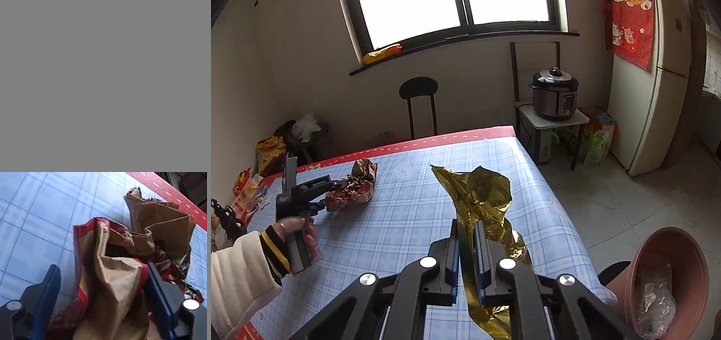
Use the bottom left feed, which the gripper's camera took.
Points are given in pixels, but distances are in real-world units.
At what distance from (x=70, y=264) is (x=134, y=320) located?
0.220 feet

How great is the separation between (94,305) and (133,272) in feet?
0.08

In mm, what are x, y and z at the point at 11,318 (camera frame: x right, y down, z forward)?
(-37, 27, 70)

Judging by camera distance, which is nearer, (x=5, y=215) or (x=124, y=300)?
(x=124, y=300)

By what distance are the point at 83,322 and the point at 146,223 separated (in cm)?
9.2

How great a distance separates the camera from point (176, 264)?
0.437ft

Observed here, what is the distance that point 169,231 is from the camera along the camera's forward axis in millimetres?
138

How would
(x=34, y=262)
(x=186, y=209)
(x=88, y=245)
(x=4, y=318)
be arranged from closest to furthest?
(x=4, y=318)
(x=88, y=245)
(x=34, y=262)
(x=186, y=209)

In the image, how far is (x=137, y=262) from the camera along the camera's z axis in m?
0.10

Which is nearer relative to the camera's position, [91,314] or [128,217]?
[91,314]

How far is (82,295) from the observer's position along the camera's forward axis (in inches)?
3.38

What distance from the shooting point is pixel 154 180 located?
0.26 meters

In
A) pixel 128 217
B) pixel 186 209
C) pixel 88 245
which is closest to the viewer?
pixel 88 245

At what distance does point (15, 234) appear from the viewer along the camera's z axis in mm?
124

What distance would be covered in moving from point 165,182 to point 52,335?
10.89 inches

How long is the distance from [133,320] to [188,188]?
1075 mm

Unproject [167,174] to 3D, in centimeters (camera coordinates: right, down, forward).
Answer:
(39.3, -47.9, 103.3)

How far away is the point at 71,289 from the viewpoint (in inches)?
5.39

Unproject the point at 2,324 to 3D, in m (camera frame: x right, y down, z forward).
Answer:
(-0.040, 0.029, 0.066)

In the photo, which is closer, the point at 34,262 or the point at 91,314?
the point at 91,314

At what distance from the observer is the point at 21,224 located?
5.08 inches

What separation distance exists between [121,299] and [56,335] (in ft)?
0.12

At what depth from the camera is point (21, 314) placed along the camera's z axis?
0.07 meters
